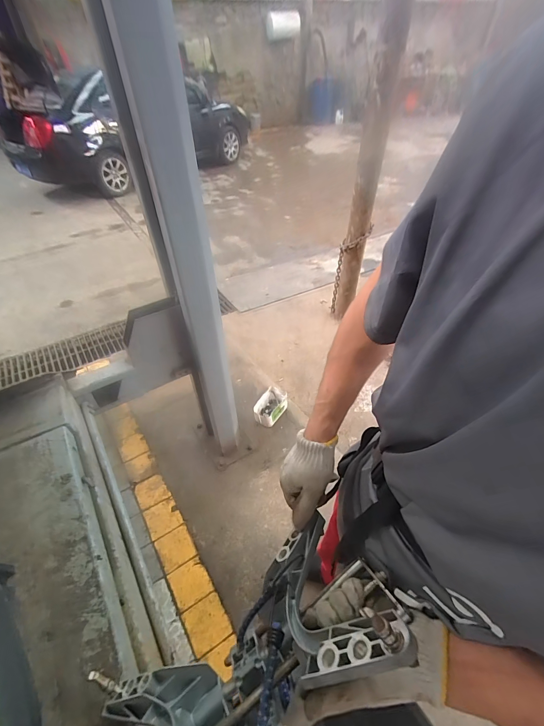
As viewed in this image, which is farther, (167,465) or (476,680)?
(167,465)

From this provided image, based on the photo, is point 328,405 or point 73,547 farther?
point 73,547

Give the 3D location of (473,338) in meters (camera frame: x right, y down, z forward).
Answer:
(0.143, -0.014, 0.232)

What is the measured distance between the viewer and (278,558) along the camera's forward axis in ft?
1.400

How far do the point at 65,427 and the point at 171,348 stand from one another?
462 millimetres

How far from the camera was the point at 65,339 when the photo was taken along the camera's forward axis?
2437 millimetres

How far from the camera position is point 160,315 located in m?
1.061

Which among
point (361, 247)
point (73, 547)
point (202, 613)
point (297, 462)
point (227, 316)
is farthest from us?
point (227, 316)

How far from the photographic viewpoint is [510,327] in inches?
8.20

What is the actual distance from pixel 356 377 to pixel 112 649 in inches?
23.18

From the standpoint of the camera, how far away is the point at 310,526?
445 millimetres

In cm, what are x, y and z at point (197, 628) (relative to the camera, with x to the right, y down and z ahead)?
(-27.1, 96.8, 102.6)

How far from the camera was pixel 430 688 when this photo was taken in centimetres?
28.2

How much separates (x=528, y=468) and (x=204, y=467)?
60.28 inches

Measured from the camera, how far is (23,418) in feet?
2.745

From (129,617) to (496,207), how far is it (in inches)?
30.51

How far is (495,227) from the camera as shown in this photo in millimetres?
223

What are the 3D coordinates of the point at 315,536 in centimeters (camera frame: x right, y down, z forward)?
(6.2, 25.6, 43.2)

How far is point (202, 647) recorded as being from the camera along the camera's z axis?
0.985 m

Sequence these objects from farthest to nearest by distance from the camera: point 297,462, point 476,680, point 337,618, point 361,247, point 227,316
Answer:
point 227,316 → point 361,247 → point 297,462 → point 337,618 → point 476,680

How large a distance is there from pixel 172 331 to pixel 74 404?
1.295 feet

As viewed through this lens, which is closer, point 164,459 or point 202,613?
point 202,613

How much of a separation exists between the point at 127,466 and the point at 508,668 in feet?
5.334
